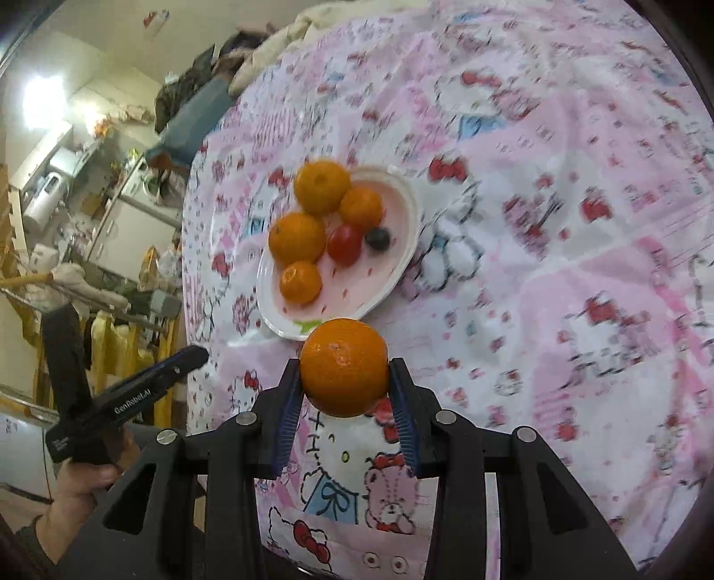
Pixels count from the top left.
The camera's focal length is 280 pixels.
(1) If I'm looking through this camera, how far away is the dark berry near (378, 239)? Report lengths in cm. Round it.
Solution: 24
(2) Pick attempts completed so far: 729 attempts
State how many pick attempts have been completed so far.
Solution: So far, 729 pick attempts have been completed.
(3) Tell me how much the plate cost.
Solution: I can't tell the plate's price from a photo.
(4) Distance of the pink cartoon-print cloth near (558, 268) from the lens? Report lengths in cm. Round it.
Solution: 15
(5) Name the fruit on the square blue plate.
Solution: The plate is round and pale pink and white, not square and blue.
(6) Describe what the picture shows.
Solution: A black two-fingered gripper holds an orange fruit above a pink and white cartoon-print cloth, near a plate of orange fruits, a small red item and a dark one, with a cluttered room and a hand on a black handle at the left.
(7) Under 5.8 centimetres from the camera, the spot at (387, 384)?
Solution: no
